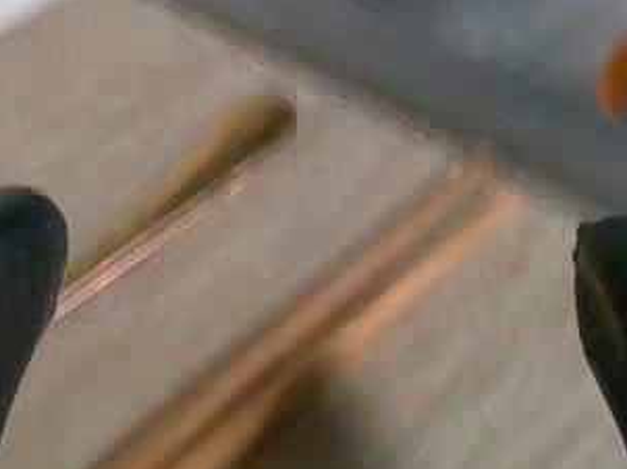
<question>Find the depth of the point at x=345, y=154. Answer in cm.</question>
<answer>I'd estimate 19.4 cm.</answer>
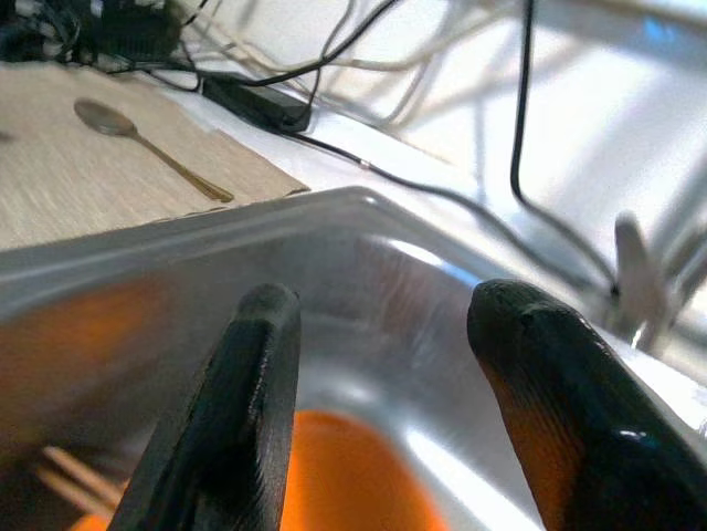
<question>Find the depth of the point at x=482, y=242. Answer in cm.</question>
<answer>I'd estimate 40.2 cm.</answer>
